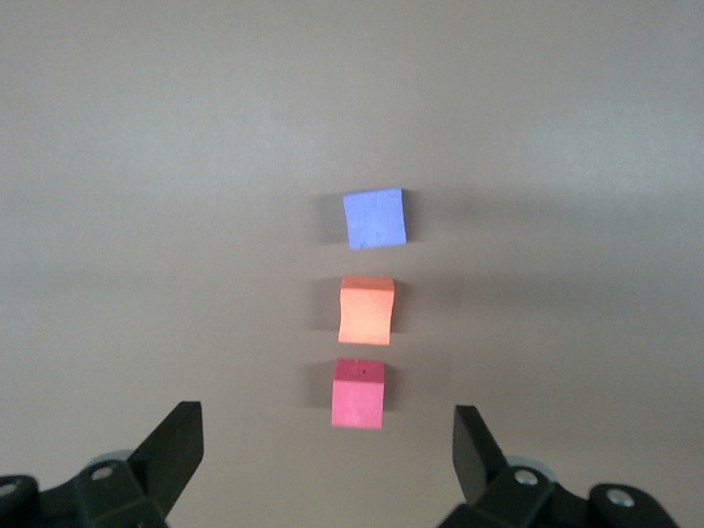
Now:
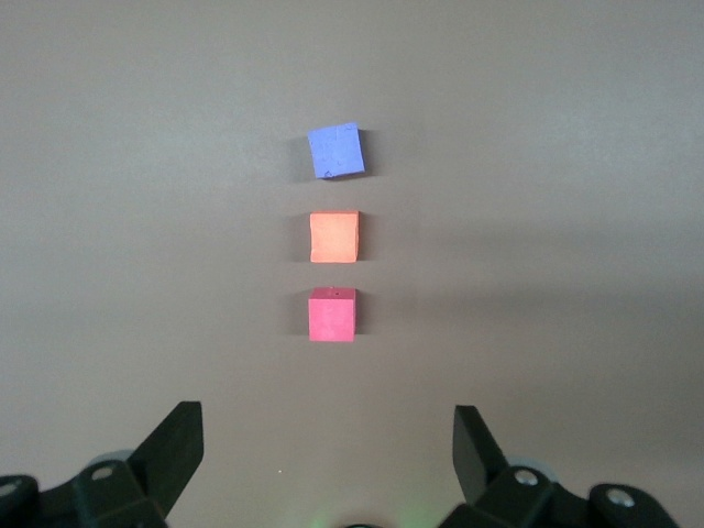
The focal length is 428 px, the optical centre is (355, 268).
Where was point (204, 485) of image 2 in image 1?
out of view
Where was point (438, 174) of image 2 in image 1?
[486, 243]
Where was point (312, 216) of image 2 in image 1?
[343, 290]
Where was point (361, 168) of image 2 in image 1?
[402, 240]
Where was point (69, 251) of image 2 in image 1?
[66, 304]
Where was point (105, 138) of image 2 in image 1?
[110, 182]
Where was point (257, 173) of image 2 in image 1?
[281, 231]
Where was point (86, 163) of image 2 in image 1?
[88, 209]
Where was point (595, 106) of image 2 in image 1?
[672, 177]
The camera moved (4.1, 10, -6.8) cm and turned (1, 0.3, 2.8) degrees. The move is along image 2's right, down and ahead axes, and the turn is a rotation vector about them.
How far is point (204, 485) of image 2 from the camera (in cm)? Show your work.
Match in image 1: out of view, so can't triangulate
Depth ≈ 68.9 cm
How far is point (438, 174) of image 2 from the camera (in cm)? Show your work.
Match in image 1: (486, 243)
Lens distortion: small
Without the rotation = (486, 243) rotated by (-1, -0.3, -2.8) degrees = (482, 244)
Disparity in y = 244 - 174 = 70 px
Pixels from centre = 244 - 268 = -24 px
Depth = (focal length * move down - pixels from centre * move ahead) / disparity = (428 * 10 - (-24) * (-6.8)) / 70 = (4280 - 163.2) / 70 = 4116.8 / 70 = 58.8 cm
